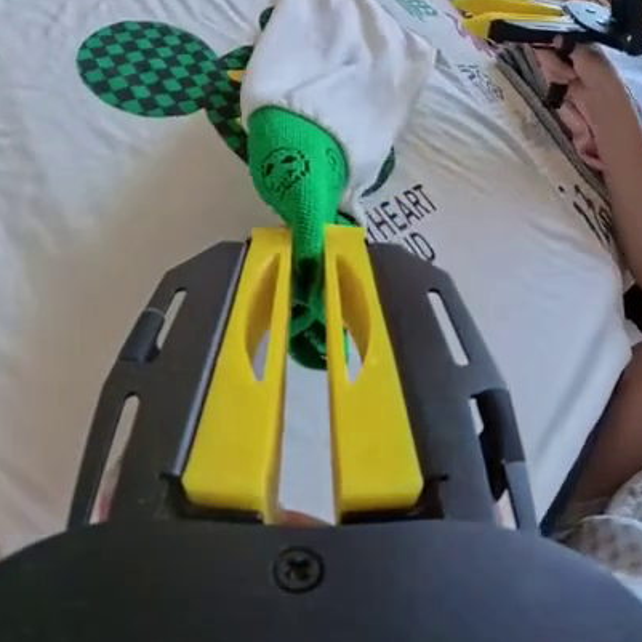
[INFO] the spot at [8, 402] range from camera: 21 centimetres.
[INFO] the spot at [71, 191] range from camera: 26 centimetres.
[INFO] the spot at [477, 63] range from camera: 63 centimetres.
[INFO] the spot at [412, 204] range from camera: 40 centimetres.
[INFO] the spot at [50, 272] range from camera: 24 centimetres.
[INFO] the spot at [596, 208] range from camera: 59 centimetres.
